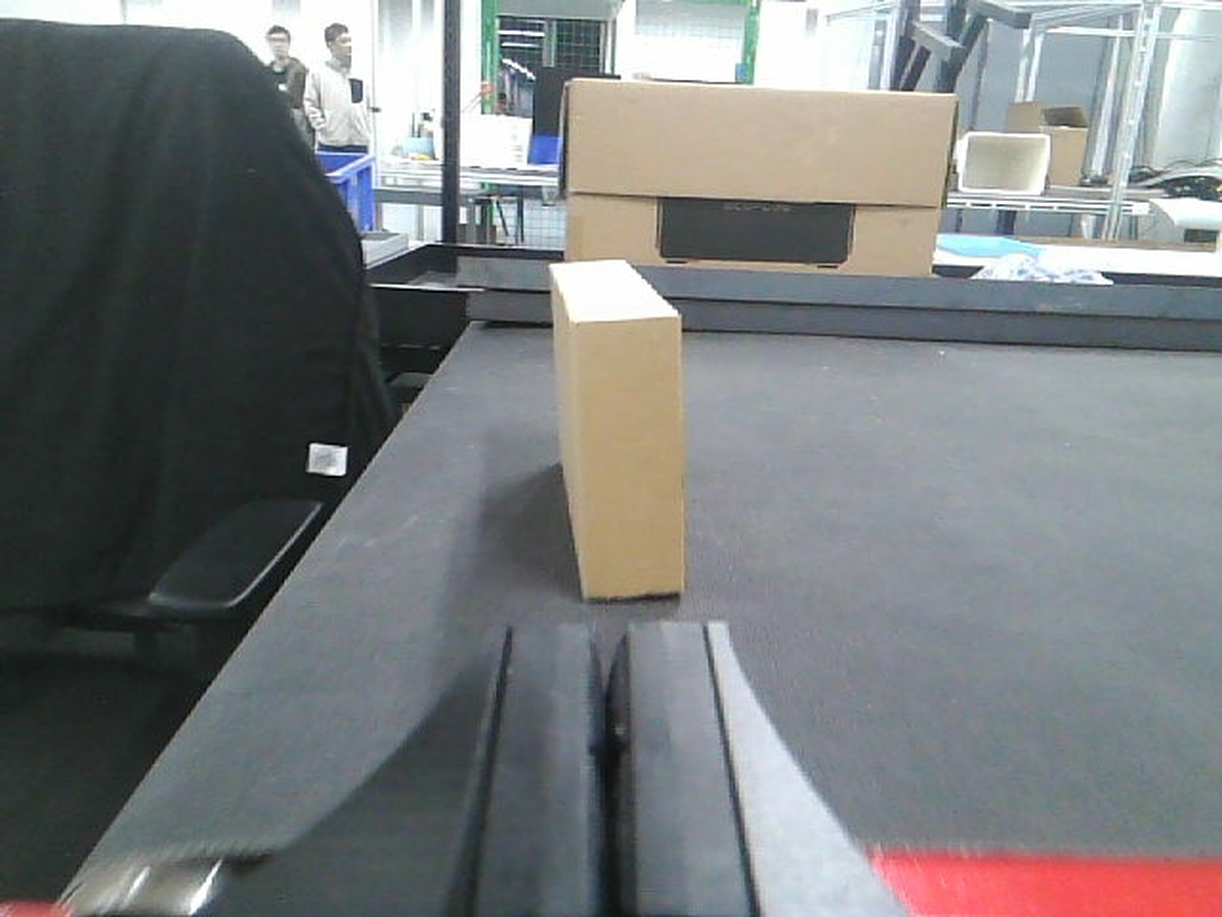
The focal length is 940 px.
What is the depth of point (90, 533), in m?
0.934
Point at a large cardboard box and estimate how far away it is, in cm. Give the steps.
Location: (684, 172)
Opposite edges: (567, 169), (944, 186)
Size in the image = √((944 - 567)² + (186 - 169)²) = 377 px
Physical size ≈ 43.8 cm
Distance from the camera = focal length × physical size / size in the image = 940 × 43.8 / 377 = 109.2 cm
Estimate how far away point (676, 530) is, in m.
0.451
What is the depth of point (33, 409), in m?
0.908
